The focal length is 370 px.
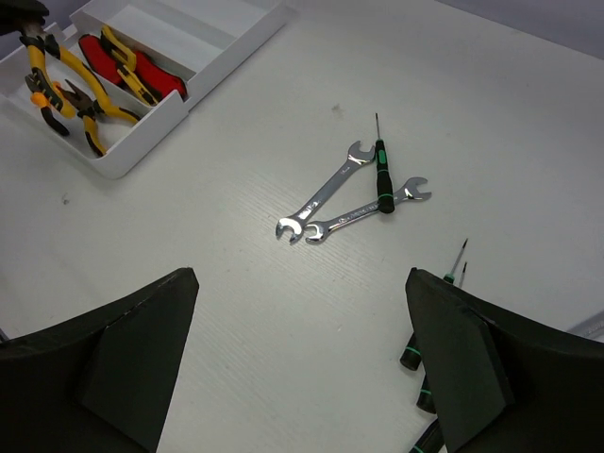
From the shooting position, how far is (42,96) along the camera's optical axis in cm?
51.1

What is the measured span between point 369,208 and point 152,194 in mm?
254

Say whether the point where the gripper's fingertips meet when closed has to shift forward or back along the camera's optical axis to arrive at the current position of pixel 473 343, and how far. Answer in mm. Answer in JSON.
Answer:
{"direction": "back", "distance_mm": 61}

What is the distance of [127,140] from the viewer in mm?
430

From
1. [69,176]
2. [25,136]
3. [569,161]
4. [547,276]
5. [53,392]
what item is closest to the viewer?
[53,392]

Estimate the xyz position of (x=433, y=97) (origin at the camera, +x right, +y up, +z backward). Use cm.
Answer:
(17.0, 16.1, -46.8)

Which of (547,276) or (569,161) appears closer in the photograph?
(547,276)

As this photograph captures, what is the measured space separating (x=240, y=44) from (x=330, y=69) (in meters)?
0.128

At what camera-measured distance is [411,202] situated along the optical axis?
0.404 meters

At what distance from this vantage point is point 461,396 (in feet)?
0.316

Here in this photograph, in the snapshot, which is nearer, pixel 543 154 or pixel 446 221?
pixel 446 221

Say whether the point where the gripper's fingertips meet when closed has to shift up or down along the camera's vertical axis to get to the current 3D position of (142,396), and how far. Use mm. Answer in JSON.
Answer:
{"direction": "down", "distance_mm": 26}

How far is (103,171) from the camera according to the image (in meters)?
0.433

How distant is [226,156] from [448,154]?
0.262 m

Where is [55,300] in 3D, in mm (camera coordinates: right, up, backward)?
(-259, -80, -391)

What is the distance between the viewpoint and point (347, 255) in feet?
1.259

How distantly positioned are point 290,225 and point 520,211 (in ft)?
0.798

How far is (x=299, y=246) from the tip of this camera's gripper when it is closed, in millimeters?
244

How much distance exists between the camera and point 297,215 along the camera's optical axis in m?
0.408

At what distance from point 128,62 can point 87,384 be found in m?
0.519

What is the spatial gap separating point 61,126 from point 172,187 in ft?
0.630

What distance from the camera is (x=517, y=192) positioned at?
0.398m

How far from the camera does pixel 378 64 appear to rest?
502 millimetres

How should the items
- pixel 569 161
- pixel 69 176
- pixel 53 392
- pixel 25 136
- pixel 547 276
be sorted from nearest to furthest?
pixel 53 392 < pixel 547 276 < pixel 569 161 < pixel 69 176 < pixel 25 136

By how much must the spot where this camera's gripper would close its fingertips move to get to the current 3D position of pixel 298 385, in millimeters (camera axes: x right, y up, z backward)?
(0, -123, -184)

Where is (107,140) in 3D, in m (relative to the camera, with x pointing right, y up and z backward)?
(-0.250, 0.111, -0.481)
